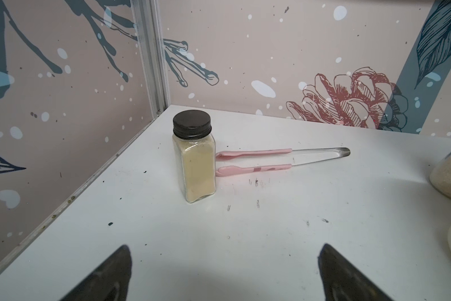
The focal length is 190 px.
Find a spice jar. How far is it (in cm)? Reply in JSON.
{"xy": [194, 159], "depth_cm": 21.5}
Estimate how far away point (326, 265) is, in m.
0.09
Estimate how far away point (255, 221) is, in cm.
23.0
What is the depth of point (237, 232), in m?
0.22
